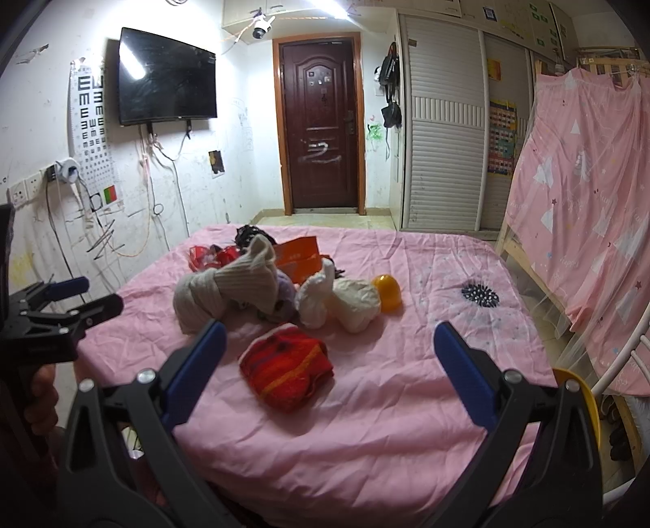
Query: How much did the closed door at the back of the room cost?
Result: Can't tell from the photo.
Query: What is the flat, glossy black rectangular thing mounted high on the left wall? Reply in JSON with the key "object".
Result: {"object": "television"}
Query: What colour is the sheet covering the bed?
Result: The sheet on the bed is pink.
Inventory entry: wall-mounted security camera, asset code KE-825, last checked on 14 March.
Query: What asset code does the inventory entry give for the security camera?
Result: KE-825
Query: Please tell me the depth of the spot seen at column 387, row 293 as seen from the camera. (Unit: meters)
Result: approx. 0.26 meters
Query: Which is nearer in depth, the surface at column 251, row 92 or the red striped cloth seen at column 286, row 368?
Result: the red striped cloth seen at column 286, row 368
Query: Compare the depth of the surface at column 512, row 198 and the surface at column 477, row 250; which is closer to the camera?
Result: the surface at column 477, row 250
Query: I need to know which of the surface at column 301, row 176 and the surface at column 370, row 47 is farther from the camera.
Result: the surface at column 301, row 176
